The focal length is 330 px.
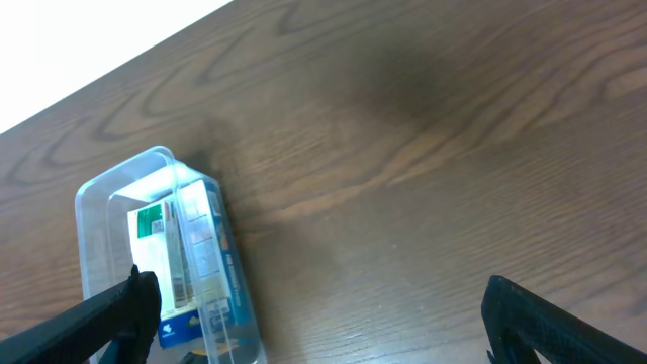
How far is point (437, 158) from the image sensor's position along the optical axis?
34.7 centimetres

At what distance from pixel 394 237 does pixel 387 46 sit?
22.6 centimetres

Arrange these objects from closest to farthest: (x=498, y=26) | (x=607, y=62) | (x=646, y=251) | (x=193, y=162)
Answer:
(x=646, y=251) → (x=607, y=62) → (x=498, y=26) → (x=193, y=162)

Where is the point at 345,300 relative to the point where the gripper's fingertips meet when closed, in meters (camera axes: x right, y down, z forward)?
(0.026, 0.091, 0.249)

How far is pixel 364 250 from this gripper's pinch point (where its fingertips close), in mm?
262

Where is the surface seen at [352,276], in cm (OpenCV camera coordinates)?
(3.4, 10.1, 34.7)

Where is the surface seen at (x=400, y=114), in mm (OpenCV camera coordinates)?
(90, -74, 369)

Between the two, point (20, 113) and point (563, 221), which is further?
point (20, 113)

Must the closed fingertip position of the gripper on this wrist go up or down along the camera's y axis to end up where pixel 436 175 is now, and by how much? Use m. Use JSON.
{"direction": "up", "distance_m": 0.040}

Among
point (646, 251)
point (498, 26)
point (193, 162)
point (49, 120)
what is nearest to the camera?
point (646, 251)

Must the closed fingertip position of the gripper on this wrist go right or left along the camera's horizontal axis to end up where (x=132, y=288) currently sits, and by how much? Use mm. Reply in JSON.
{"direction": "left", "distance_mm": 48}

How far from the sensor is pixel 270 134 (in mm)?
415

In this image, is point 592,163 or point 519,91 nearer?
point 592,163

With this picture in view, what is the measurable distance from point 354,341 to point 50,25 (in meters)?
0.561

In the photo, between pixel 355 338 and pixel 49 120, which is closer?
pixel 355 338

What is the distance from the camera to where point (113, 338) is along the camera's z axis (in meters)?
0.075

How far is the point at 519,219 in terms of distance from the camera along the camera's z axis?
1.021ft

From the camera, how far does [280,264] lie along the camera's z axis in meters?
0.374

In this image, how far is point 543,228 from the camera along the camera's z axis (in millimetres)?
304

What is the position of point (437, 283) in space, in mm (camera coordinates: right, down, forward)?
(115, 101, 321)

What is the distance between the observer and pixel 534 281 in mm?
297

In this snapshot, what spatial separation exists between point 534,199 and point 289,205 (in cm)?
25.2

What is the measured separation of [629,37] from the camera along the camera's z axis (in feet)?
1.037

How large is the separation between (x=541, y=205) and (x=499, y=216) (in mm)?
38

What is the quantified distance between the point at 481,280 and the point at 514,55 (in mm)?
237

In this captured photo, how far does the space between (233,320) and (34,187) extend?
0.441 meters

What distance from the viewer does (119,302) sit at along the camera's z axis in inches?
3.07
